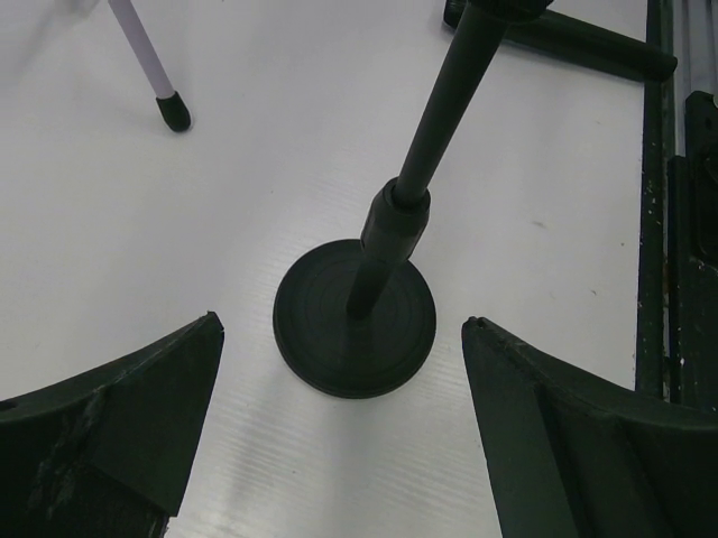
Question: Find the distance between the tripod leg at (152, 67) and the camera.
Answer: 30.8 centimeters.

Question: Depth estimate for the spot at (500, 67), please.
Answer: 42.6 centimeters.

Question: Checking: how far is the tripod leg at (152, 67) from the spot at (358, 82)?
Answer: 17.0 centimeters.

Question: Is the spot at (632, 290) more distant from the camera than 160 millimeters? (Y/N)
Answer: Y.

